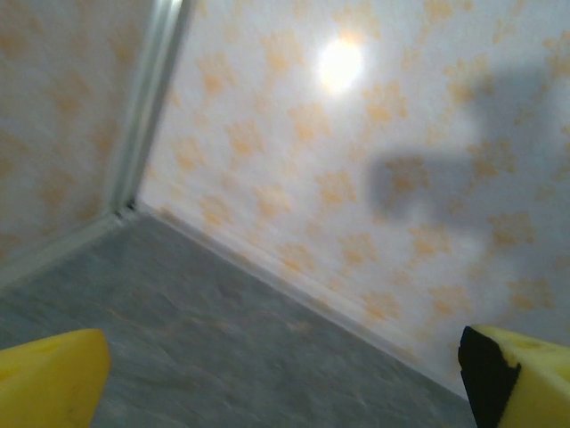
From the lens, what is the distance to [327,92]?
0.440 meters

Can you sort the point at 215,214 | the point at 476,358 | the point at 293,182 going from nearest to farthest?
the point at 476,358 < the point at 293,182 < the point at 215,214

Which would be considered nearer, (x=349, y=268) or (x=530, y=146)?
(x=530, y=146)

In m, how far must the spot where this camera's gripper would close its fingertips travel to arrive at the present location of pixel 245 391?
0.295

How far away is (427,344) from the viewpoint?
1.683 ft

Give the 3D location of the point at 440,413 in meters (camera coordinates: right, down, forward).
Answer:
(0.201, 0.249, 0.436)

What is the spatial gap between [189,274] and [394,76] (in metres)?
0.354

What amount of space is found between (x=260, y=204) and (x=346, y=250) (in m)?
0.142

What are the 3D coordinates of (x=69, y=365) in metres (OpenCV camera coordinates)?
(-0.047, 0.033, 0.077)

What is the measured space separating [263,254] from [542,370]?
1.585 ft

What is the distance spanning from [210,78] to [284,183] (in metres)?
0.175

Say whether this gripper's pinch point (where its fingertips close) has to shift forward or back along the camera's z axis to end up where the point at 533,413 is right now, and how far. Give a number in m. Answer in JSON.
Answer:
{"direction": "back", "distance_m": 0.028}

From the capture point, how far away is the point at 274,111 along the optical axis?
1.532 ft

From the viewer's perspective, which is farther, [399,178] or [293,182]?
[293,182]

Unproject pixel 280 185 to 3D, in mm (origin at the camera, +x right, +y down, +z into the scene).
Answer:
(0, -42, 499)

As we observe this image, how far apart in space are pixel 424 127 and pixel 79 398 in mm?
432

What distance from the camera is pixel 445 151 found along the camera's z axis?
423 millimetres

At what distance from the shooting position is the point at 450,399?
0.464 metres

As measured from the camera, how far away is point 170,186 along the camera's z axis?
551 mm

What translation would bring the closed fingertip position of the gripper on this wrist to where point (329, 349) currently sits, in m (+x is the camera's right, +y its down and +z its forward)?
(0.061, 0.137, 0.355)

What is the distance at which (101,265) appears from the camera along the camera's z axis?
0.406 metres

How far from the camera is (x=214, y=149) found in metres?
0.510

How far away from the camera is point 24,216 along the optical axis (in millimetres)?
411

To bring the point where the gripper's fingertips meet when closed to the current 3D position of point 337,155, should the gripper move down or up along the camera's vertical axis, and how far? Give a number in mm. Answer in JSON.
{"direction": "up", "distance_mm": 113}

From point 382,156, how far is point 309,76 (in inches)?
5.40

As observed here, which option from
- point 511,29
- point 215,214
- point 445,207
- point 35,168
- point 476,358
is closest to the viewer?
point 476,358

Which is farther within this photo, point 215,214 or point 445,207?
point 215,214
